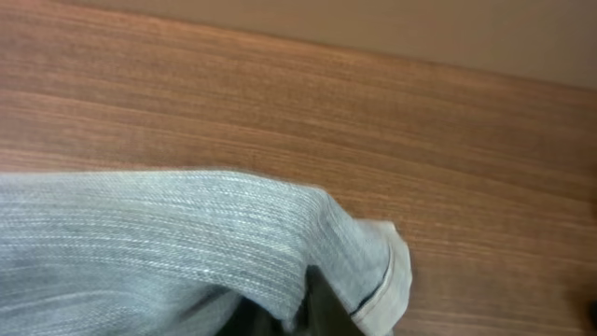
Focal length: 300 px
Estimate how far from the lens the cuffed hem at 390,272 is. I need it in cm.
18.5 centimetres
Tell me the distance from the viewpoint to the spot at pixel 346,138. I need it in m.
0.230 metres
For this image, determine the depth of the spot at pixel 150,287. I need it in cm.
16.1 centimetres
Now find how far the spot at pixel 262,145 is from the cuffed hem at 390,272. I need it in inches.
4.6 inches
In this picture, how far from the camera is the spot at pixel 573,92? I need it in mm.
302 millimetres
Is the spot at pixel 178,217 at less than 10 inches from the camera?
yes
